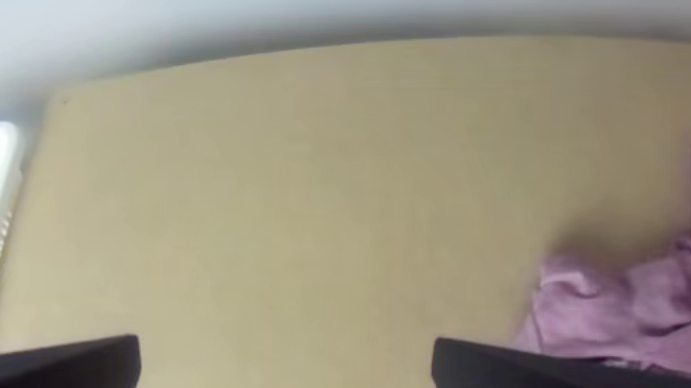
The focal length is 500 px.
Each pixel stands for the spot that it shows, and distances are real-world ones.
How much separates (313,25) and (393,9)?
0.123 m

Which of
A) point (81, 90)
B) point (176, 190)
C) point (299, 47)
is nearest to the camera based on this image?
point (176, 190)

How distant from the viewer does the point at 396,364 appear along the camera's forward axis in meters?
0.325

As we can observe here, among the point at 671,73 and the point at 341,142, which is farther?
the point at 671,73

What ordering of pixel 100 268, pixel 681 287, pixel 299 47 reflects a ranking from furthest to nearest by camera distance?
pixel 299 47 > pixel 100 268 > pixel 681 287

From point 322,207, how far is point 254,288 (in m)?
0.088

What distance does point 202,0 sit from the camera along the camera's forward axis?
67.5 cm

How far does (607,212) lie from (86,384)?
42.6cm

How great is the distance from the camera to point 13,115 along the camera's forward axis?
790 millimetres

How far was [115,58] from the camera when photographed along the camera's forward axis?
73.3 cm

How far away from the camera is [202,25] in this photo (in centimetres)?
71.0

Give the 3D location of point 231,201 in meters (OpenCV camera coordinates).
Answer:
(-0.095, 0.006, 0.410)

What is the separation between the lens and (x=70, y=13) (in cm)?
65.4

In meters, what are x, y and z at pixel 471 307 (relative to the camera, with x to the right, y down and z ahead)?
(0.093, 0.081, 0.349)

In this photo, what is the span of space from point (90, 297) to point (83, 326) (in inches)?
1.02

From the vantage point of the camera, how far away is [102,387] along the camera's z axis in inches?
3.20

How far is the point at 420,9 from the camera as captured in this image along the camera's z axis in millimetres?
717

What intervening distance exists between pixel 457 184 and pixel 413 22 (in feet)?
1.336

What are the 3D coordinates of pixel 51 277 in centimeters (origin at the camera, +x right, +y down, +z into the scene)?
(-24.8, 6.9, 36.7)

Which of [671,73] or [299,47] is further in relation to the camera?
[299,47]

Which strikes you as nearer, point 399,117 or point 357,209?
point 357,209

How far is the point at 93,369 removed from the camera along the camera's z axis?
3.06 inches

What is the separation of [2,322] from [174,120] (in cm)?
25.5
